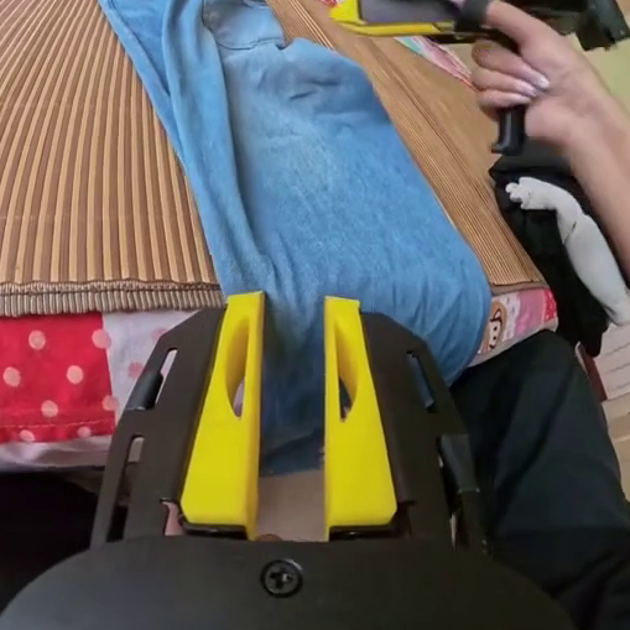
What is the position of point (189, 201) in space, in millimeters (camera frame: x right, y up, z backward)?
(-72, 65, -188)

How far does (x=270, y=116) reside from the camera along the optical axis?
0.845 ft

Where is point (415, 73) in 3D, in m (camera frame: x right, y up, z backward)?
(0.237, 0.554, -0.679)

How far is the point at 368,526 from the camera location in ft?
0.203

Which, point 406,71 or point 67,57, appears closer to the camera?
point 67,57

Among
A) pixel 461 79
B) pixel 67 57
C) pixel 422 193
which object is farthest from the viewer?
pixel 461 79

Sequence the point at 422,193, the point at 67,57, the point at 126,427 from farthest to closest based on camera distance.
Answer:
the point at 422,193 → the point at 67,57 → the point at 126,427

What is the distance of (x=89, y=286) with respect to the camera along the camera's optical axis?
0.136 metres

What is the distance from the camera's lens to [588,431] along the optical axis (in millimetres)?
371

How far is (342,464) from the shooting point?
0.072 metres

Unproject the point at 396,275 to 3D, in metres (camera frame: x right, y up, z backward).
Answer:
(0.058, 0.028, -0.246)

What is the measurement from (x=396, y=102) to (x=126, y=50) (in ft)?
1.382

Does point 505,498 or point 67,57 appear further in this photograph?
point 505,498

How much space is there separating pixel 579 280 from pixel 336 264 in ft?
1.716

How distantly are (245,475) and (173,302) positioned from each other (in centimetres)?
11.0

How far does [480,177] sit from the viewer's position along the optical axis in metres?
0.541

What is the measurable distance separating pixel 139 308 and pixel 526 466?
461 millimetres

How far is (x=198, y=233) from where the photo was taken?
0.180m

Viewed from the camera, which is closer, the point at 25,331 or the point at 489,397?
the point at 25,331

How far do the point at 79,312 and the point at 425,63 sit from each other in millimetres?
1060

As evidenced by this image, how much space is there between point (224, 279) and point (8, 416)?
123mm

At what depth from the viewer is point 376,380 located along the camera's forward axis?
92mm

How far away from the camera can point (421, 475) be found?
0.070m
